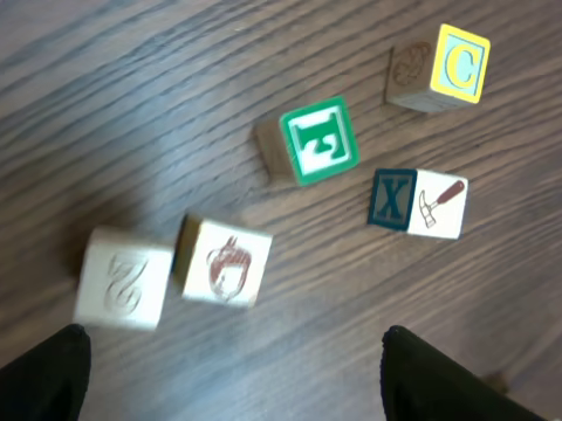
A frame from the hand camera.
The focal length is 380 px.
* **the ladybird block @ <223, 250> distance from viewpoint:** 6 in
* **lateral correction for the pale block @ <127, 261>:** Left
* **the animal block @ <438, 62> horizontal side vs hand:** Right
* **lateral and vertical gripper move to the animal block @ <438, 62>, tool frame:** Right by 4 in / up by 2 in
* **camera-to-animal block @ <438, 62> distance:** 7 in
